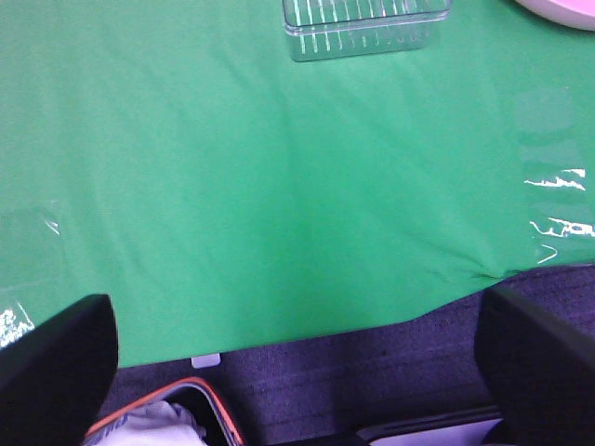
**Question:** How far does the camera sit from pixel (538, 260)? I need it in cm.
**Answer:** 34.8 cm.

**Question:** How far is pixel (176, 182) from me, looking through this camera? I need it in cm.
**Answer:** 36.5 cm.

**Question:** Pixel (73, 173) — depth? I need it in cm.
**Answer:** 36.6 cm.

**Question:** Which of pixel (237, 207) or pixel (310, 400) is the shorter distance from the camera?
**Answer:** Pixel (237, 207).

